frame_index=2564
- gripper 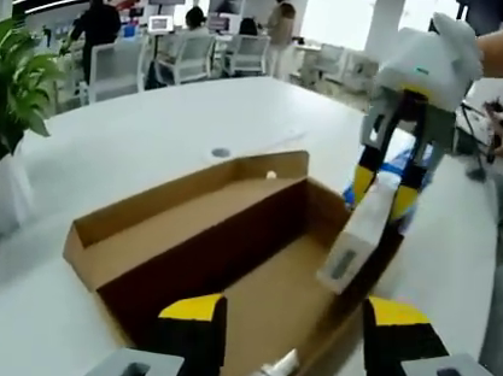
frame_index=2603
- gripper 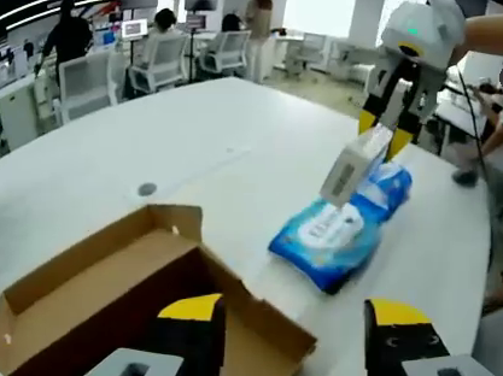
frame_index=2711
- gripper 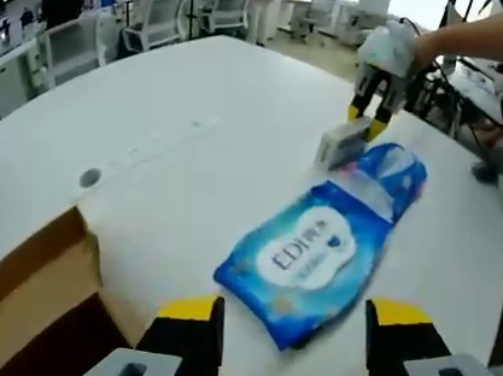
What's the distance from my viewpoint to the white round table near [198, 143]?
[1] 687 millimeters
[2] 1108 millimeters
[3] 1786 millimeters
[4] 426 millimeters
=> 4
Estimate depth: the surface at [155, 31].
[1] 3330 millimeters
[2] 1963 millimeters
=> 2
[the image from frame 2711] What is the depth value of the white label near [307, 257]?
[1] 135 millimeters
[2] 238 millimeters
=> 2
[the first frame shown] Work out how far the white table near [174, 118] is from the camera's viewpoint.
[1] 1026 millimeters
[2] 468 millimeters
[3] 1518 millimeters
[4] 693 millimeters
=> 4
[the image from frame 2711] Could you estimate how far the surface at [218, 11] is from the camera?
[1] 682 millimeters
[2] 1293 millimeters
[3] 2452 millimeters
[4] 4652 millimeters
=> 3
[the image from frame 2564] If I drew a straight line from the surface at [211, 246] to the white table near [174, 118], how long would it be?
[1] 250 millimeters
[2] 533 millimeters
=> 2
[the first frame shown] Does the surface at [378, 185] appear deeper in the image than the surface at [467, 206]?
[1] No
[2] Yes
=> 1
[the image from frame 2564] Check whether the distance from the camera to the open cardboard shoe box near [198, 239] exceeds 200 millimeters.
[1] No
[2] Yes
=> 2
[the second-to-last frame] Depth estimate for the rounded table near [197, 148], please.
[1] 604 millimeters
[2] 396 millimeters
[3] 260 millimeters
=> 1
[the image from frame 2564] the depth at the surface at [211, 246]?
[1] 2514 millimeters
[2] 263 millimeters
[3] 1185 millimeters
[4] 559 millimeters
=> 2
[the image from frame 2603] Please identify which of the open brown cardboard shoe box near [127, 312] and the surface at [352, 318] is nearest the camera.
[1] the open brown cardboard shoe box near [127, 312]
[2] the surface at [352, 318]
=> 1
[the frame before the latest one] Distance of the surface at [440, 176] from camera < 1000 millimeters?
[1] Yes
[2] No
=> 1
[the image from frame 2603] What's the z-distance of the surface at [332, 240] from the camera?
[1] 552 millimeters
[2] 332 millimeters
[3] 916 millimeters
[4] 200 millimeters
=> 2
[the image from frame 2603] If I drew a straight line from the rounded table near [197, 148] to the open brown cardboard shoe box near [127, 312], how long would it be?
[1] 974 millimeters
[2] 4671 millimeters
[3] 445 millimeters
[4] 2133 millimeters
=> 3
